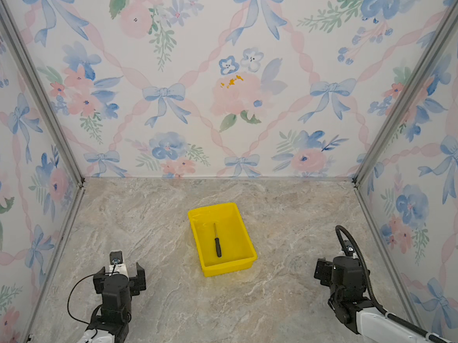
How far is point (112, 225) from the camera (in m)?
1.09
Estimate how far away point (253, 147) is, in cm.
114.5
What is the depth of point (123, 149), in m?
1.14
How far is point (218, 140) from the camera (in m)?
1.12
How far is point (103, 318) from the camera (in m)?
0.69
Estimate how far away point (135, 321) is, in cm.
86.7
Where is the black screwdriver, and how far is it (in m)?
(217, 239), 1.026 m
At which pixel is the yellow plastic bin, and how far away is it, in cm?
(238, 252), 98.8 cm
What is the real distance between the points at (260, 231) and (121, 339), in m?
0.60
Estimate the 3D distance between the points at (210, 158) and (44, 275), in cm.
74.6
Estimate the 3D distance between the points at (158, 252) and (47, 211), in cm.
42.1
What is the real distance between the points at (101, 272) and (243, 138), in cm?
69.1
